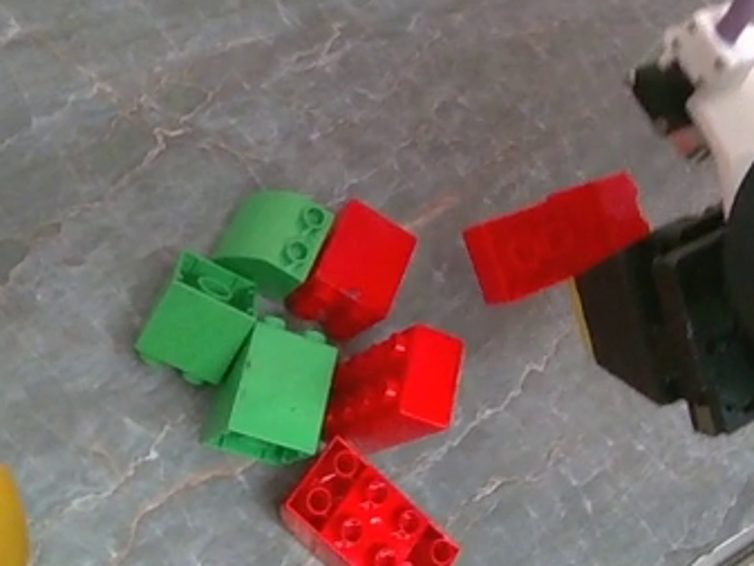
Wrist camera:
From the green lego at (271, 401), the jaws are off to the right as seen in the photo.
In image terms, the vertical direction the brick at (354, 278) must move to reach the red lego at (345, 511) is down.
The brick at (354, 278) is, relative to the gripper in this image, on the left.
To line up with the gripper, the red lego at (345, 511) should be shifted sideways, as seen in the image, to the right.
In this shot, the vertical image direction of the green lego at (271, 401) with respect to the red lego at (345, 511) is up.
